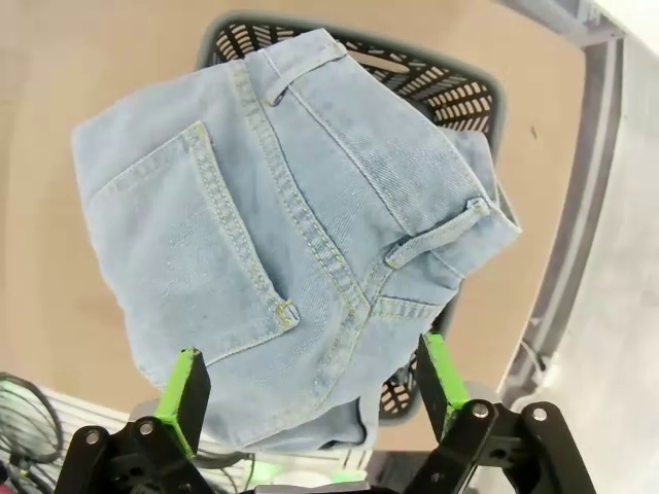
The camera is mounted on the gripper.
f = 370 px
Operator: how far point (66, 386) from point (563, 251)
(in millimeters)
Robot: 1730
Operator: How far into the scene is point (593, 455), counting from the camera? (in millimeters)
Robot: 1044
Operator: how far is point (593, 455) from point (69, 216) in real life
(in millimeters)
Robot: 1706
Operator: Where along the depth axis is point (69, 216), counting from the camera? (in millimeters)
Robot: 351
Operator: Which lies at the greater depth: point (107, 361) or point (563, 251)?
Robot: point (563, 251)
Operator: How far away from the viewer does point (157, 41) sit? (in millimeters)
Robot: 313
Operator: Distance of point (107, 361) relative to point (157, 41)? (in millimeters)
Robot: 379
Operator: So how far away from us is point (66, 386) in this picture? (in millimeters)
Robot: 406
